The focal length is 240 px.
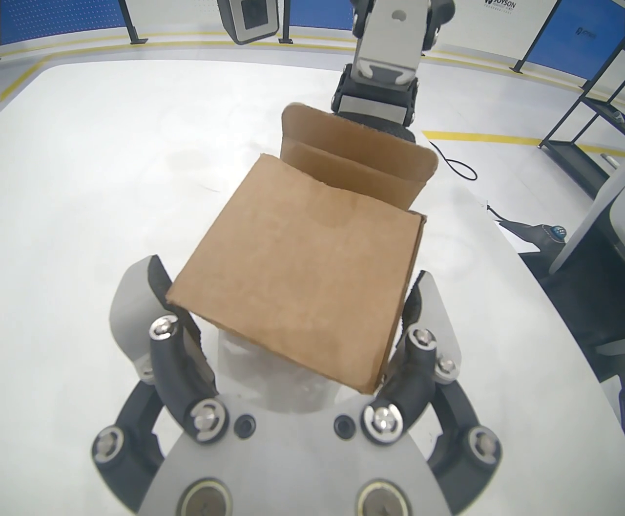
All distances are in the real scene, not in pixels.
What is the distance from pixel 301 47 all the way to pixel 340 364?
3.032 meters

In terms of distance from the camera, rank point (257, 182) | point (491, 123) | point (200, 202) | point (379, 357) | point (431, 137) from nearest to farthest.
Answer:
point (379, 357)
point (257, 182)
point (200, 202)
point (431, 137)
point (491, 123)

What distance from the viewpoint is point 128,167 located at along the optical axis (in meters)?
0.229

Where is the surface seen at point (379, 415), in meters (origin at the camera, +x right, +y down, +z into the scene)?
(0.021, 0.039, 0.059)

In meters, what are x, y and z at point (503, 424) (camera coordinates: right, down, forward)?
(0.135, 0.106, 0.141)

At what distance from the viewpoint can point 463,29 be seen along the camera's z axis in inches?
99.13

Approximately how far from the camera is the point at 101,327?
14.6cm

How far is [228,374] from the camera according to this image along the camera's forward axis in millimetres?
141

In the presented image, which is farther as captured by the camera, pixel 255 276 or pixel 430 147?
pixel 430 147

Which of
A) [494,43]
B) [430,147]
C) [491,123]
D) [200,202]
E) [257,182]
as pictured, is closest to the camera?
[257,182]

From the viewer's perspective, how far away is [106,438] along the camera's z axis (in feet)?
0.198

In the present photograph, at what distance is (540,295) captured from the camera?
0.206 metres

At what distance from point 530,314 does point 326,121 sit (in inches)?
9.37

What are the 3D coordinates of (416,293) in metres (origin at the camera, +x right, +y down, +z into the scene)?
(0.052, 0.014, 0.103)

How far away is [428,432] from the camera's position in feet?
0.442

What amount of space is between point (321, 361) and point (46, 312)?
19.0 centimetres

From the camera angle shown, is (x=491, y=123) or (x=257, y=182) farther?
(x=491, y=123)

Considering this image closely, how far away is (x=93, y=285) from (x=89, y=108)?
0.912 feet

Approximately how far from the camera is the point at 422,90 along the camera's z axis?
1909 millimetres

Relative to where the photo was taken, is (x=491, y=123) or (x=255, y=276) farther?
(x=491, y=123)

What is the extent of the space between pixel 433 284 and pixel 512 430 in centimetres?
13.1

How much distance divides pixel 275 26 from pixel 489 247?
0.883 feet

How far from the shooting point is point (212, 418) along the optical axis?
0.058 m
